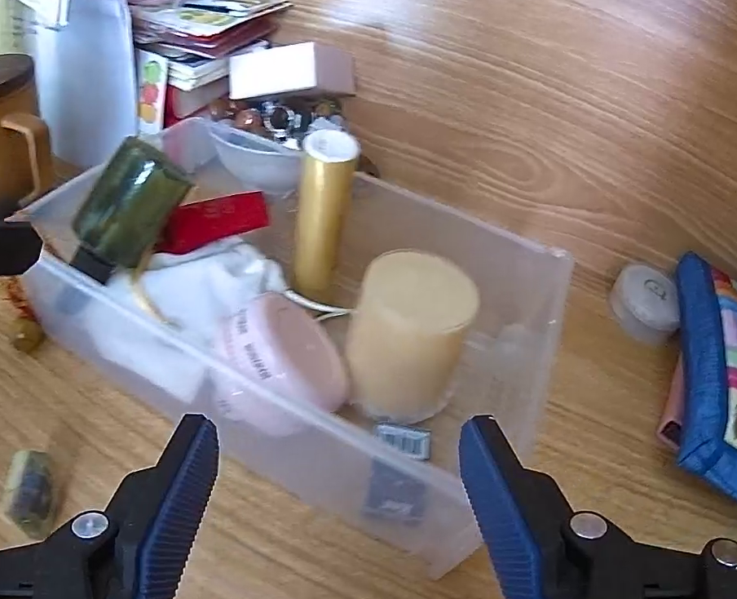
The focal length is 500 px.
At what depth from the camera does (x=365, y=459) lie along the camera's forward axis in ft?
0.54

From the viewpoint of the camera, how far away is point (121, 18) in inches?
10.81

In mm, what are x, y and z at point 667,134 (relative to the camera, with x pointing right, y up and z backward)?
(224, 122, -312)

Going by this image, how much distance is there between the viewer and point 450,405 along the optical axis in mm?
271

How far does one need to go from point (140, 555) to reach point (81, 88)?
39.3 cm

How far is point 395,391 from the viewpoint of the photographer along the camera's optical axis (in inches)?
9.21

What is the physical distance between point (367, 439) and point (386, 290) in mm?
81

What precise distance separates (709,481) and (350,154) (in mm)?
261

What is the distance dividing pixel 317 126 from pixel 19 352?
0.854 feet

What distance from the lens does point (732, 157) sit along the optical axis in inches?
11.63

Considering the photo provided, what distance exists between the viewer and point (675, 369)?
1.071ft

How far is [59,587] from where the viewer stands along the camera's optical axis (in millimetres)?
53

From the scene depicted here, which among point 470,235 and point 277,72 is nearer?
point 470,235

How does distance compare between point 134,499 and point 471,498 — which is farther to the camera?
point 471,498

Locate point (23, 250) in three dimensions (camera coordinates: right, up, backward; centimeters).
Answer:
(-11.6, 1.7, -14.0)

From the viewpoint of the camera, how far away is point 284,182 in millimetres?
327

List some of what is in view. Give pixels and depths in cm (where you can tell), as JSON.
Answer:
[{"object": "gold tube", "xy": [324, 216], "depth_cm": 24.6}, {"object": "blue pouch", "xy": [735, 397], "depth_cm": 22.9}, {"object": "cream candle", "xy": [409, 330], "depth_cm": 21.2}, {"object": "red box", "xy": [218, 220], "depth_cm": 25.5}, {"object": "dark green bottle", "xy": [128, 204], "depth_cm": 21.0}, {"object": "clear plastic bin", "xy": [262, 405]}]

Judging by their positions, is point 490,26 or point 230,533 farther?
point 490,26
